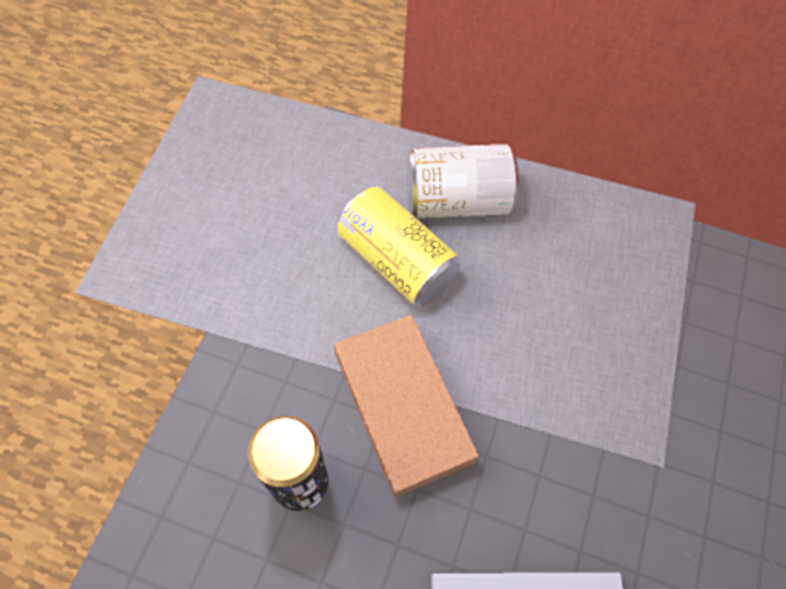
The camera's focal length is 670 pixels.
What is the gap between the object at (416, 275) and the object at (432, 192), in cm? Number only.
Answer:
0.7
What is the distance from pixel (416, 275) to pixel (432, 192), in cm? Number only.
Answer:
9.6
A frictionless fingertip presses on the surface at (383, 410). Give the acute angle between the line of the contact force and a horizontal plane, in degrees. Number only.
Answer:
90
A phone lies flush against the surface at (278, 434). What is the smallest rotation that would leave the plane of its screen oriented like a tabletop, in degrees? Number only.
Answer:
0
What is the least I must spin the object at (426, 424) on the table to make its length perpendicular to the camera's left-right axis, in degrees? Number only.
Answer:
27
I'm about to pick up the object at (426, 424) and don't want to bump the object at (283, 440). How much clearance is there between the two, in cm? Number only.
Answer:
4.8
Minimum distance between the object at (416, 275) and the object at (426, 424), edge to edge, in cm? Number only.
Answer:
1.3
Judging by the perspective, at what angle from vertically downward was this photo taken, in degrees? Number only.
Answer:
26
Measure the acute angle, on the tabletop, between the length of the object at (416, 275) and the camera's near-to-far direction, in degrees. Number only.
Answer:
48
